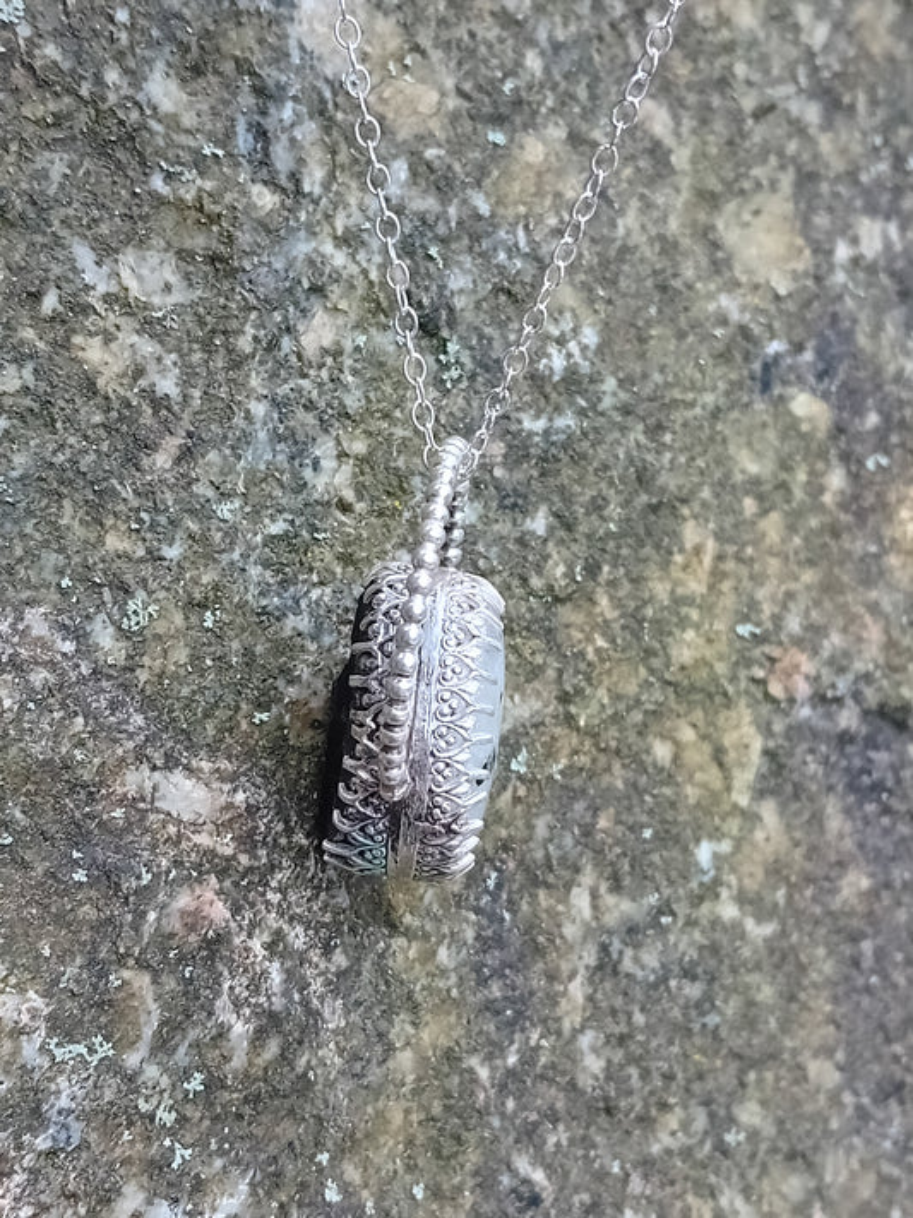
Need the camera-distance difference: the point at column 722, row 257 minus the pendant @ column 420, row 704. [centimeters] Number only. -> 3.8
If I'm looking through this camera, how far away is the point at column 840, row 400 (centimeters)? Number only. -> 18.5
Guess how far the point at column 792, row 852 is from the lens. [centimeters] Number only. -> 17.9
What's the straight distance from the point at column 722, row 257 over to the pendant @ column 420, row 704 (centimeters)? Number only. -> 6.2
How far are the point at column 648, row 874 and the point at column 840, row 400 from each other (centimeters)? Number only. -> 5.0
